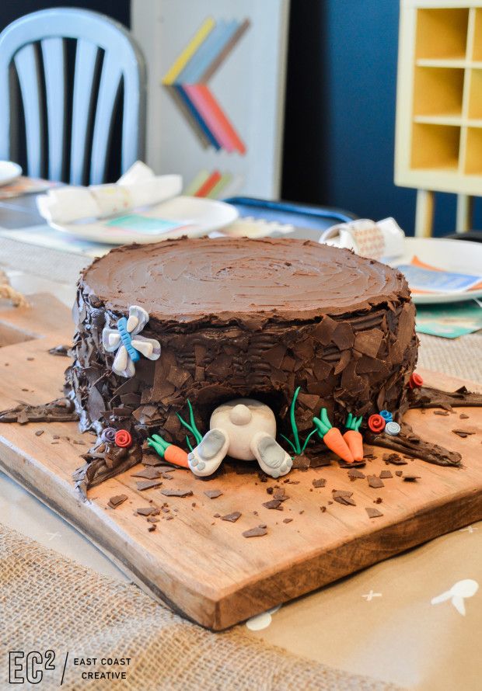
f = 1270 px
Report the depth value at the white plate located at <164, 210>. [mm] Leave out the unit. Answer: 1656
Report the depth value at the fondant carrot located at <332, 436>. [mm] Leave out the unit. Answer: 946
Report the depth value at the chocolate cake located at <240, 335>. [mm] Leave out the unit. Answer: 913
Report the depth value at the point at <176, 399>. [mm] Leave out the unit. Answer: 935
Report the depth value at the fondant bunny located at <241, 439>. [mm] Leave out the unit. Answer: 916
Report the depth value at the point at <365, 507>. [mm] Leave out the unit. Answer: 883
